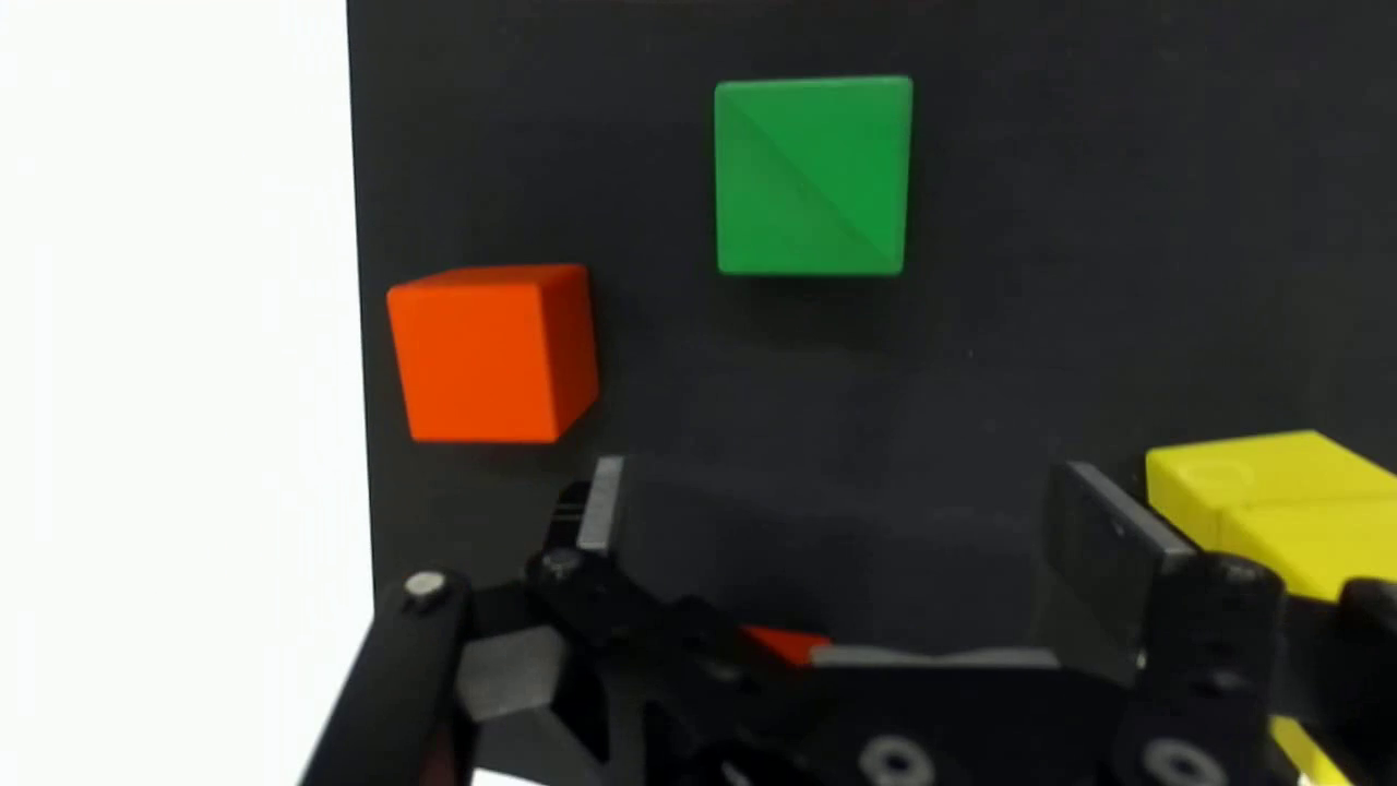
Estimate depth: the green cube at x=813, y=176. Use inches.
That's 7.6 in.

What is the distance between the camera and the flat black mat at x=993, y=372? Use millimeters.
Approximately 249 mm.

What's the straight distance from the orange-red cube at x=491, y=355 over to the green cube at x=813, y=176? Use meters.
They're about 0.105 m apart.

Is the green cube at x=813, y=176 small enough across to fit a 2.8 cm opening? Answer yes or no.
no

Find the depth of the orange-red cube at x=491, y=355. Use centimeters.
The orange-red cube at x=491, y=355 sits about 22.2 cm away.

